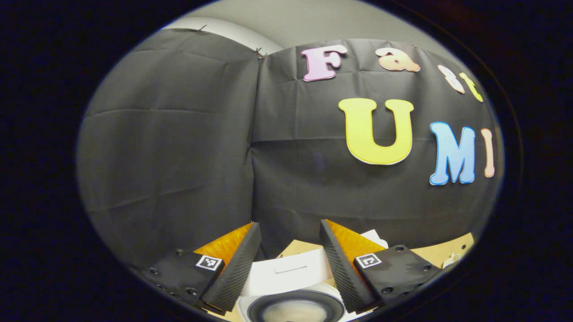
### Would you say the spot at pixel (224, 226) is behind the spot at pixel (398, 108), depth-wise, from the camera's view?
Yes.

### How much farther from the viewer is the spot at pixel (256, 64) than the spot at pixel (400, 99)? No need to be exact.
Around 14in deeper.

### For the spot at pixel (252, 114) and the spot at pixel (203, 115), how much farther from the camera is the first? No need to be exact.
Roughly 10in farther from the camera.

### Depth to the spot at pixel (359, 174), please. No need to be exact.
It's about 23in away.

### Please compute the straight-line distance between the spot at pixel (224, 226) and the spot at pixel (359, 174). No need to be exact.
Looks like 30in.

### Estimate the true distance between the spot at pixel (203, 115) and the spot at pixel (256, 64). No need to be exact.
My estimate is 25in.

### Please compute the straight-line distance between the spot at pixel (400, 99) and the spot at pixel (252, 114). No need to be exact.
Roughly 33in in a straight line.

